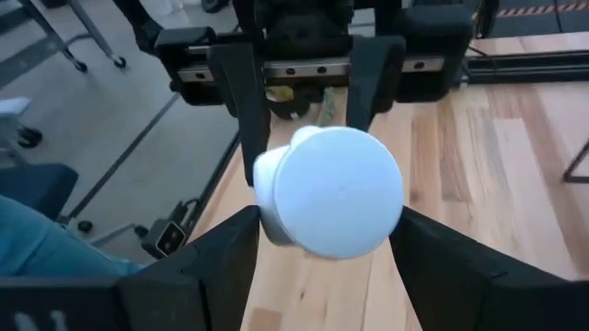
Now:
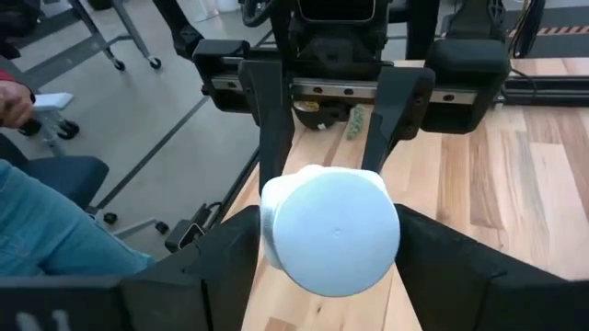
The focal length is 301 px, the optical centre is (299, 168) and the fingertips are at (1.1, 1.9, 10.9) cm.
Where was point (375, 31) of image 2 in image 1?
[341, 5]
